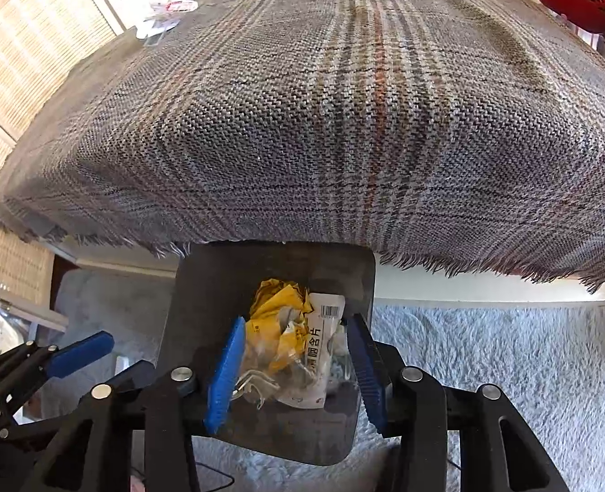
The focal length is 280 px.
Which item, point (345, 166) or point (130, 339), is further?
point (130, 339)

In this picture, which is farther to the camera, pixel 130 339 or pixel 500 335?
pixel 130 339

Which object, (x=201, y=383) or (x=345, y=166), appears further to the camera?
(x=345, y=166)

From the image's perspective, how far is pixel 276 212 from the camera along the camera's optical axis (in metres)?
0.18

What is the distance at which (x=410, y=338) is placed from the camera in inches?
15.89

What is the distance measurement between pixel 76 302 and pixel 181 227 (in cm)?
66.4

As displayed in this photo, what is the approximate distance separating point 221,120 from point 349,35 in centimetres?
9.1

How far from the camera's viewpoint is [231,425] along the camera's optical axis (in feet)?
0.64

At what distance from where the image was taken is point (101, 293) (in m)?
0.57

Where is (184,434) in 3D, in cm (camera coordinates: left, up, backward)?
(2.8, -4.5, -5.0)

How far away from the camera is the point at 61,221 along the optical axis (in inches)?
9.43

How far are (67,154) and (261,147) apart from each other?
16.4 centimetres

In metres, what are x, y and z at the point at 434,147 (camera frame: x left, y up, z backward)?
(-0.056, 0.042, -0.103)

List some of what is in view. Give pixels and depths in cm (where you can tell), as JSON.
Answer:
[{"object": "pale fluffy rug", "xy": [497, 364], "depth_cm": 34.9}, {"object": "small clear-and-white wrapper", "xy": [163, 16]}, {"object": "white barcoded packet", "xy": [323, 337], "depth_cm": 21.0}]

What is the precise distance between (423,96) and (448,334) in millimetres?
409

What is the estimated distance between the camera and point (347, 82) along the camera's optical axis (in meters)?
0.10

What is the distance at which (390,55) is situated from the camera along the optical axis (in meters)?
0.11

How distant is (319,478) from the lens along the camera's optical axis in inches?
13.03
